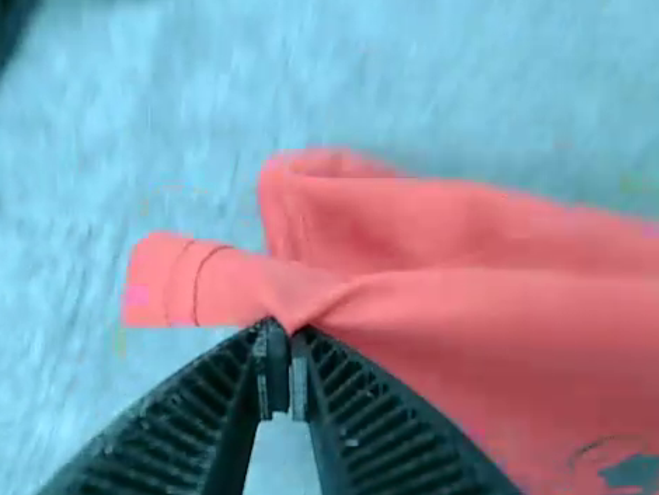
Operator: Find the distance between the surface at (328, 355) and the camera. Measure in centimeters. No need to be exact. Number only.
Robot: 12
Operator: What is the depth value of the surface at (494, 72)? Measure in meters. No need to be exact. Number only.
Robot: 0.31
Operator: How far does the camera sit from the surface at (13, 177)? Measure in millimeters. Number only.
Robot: 294
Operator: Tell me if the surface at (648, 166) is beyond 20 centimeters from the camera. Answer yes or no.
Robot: yes
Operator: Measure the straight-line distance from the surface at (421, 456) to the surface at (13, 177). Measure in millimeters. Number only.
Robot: 266
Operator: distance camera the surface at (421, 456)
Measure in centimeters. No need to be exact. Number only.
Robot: 9
